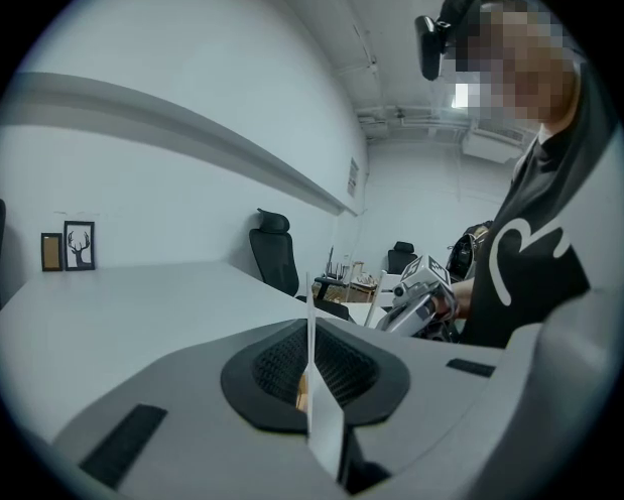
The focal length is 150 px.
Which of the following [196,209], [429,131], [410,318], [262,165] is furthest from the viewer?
[429,131]

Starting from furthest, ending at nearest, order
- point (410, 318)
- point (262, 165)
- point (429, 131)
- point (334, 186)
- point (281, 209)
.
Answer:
point (429, 131) → point (334, 186) → point (281, 209) → point (262, 165) → point (410, 318)

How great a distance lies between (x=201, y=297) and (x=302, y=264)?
124.4 cm

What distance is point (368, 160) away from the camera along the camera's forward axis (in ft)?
8.287

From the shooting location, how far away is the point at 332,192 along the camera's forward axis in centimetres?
157.5

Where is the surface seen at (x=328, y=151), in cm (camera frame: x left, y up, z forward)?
(-16.1, 97.6, 135.4)

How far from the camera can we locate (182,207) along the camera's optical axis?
1.970ft

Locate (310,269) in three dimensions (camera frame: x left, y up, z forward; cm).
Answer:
(1.2, -23.6, 180.9)

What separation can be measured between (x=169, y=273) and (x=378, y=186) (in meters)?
2.918

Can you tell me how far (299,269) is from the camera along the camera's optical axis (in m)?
1.603

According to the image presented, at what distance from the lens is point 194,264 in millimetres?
671

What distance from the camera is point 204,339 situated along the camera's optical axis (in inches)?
10.57

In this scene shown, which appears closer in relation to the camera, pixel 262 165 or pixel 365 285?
pixel 262 165

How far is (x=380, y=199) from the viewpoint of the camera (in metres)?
2.458

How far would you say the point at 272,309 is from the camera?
460 mm

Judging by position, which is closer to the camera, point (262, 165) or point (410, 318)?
point (410, 318)

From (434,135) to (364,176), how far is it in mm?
1511

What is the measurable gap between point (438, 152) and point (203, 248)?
3.435 metres

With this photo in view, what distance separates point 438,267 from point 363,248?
2.493m

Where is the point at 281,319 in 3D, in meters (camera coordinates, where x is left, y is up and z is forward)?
(0.089, -0.205, 0.423)

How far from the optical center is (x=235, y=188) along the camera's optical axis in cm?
82.5

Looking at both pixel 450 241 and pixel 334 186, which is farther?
pixel 450 241

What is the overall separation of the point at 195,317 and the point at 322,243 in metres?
1.663
